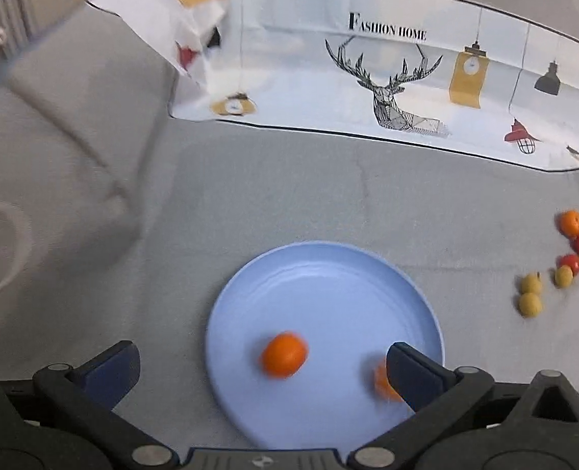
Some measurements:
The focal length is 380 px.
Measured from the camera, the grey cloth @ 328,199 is 423 millimetres away.
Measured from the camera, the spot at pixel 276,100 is 528 millimetres away.
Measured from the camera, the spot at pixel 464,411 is 72 millimetres away.
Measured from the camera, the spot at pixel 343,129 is 508 millimetres away.
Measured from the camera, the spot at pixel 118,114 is 295 millimetres away.
